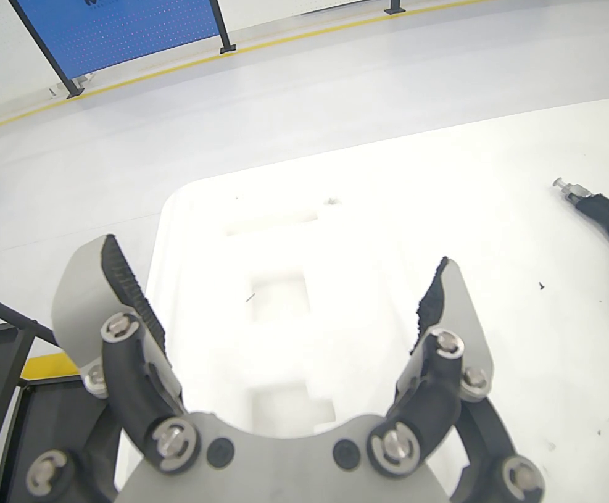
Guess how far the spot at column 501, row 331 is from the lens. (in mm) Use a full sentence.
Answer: The spot at column 501, row 331 lies at roughly 236 mm from the camera.
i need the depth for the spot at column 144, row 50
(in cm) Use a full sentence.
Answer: The camera is separated from the spot at column 144, row 50 by 232.8 cm.
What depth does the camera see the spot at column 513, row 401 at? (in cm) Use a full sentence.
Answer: The spot at column 513, row 401 sits 20.6 cm from the camera.
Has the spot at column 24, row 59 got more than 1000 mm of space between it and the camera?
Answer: Yes.
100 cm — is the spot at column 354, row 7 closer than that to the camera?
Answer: No.
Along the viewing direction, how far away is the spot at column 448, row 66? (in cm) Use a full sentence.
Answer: The spot at column 448, row 66 is at a depth of 175.6 cm.
